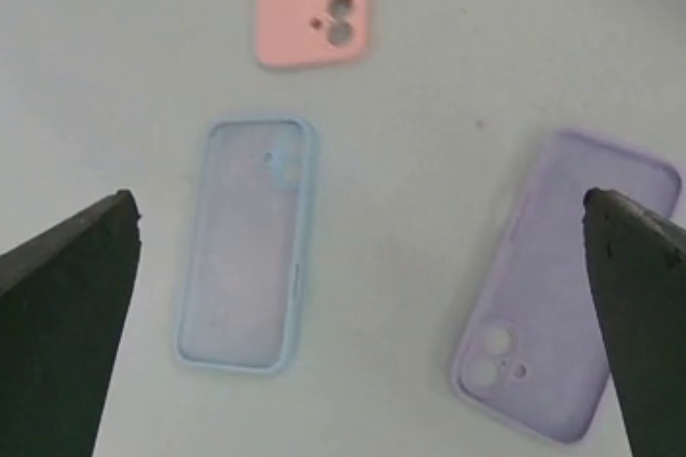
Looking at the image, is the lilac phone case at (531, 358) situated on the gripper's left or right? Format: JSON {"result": "right"}
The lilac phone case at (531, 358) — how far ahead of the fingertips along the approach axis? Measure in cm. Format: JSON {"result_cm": 7.2}
